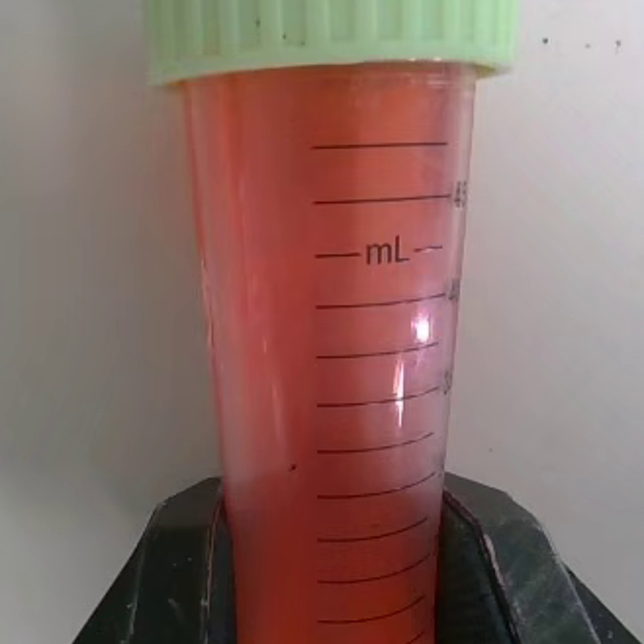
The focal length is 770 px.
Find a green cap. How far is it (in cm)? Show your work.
Location: (218, 14)
Endpoints: (147, 22), (515, 22)
Size in the image = 515 − 147 = 368 px
Actual size ≈ 3.2 cm
Depth = focal length × actual size ÷ size in the image = 770 × 3.2 ÷ 368 = 6.7 cm
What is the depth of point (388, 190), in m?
0.068
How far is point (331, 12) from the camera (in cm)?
6.0
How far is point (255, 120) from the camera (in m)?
0.067
